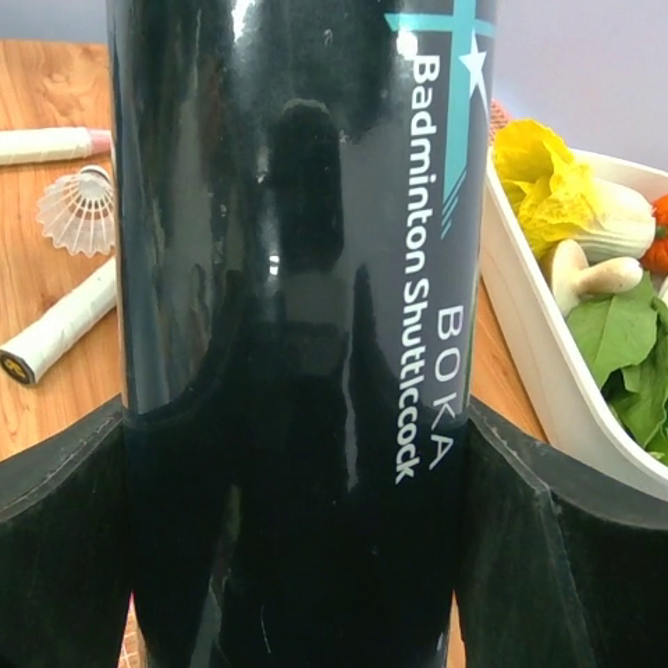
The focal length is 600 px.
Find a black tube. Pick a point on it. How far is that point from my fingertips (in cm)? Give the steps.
Where the fingertips would meet: pixel (270, 403), depth ~ 14.9 cm
Black tube: pixel (302, 125), depth ~ 7.8 cm
Forward = object depth - fingertip depth = 7.8 - 14.9 = -7.1 cm
Right of the fingertips ~ 0.7 cm
Down from the fingertips ~ -4.5 cm
Total distance = sqrt(forward**2 + right**2 + down**2) = sqrt((-7.1)**2 + 0.7**2 + (-4.5)**2) = 8.4 cm
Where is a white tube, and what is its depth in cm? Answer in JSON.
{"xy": [32, 351], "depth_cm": 35.7}
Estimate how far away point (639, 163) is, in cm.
65.8
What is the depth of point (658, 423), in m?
0.378
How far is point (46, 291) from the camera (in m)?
0.417
